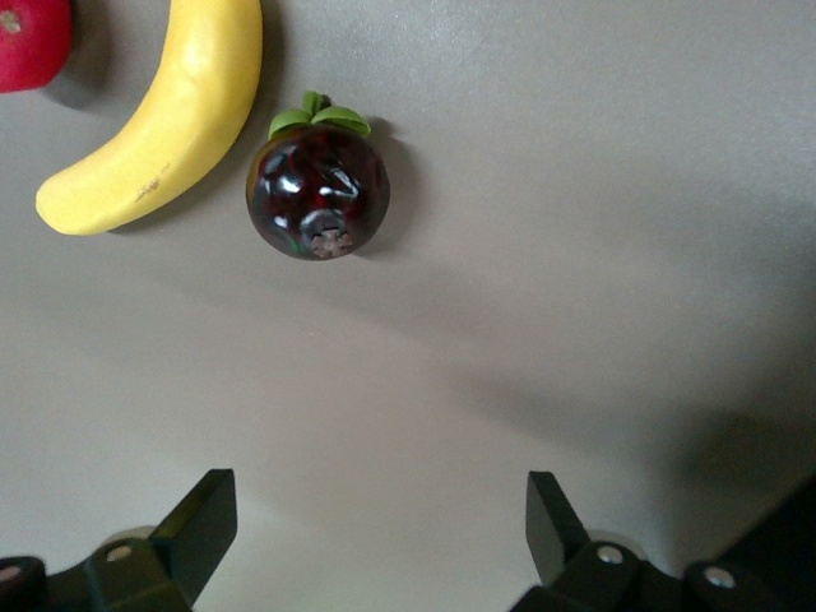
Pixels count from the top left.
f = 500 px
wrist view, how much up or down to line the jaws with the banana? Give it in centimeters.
up by 14.3 cm
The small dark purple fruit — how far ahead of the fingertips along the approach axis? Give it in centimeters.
3.9 cm
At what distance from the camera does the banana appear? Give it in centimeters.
21.5 cm
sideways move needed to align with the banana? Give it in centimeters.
left by 8.6 cm
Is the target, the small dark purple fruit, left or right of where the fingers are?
left
